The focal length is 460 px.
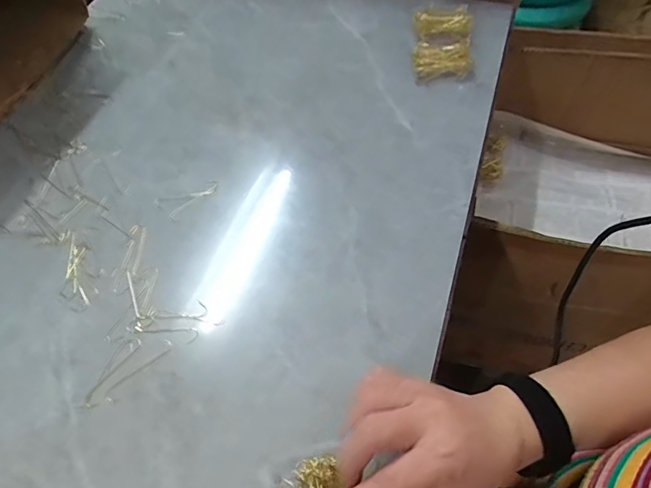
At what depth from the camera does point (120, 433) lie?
1.123 ft

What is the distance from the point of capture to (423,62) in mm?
598

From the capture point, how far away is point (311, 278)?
0.422 meters

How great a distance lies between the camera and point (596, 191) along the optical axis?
2.494ft

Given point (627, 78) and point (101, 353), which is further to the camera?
point (627, 78)

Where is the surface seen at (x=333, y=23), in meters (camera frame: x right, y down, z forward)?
(0.011, -0.314, 0.681)

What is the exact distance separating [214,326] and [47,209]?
0.244 m

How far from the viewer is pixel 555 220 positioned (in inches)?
28.41

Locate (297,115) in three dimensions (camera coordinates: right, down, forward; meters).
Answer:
(-0.034, -0.154, 0.564)

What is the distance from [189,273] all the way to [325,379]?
16.5 centimetres

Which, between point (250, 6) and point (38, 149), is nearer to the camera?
point (38, 149)

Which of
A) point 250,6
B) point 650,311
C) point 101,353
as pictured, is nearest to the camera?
point 101,353

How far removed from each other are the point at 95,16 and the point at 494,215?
68.7 centimetres

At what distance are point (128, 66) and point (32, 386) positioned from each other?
0.447 m

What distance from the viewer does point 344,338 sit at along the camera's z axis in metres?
0.382

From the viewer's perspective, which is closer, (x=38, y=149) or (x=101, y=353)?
(x=101, y=353)

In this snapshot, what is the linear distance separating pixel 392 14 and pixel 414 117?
0.212m

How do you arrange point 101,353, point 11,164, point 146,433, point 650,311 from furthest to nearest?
point 650,311
point 11,164
point 101,353
point 146,433

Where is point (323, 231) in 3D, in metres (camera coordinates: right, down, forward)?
(-0.002, -0.012, 0.458)

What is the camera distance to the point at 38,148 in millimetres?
538

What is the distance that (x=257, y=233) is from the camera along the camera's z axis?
1.504ft

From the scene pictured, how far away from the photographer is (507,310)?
2.280ft

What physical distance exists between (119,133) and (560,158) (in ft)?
2.369
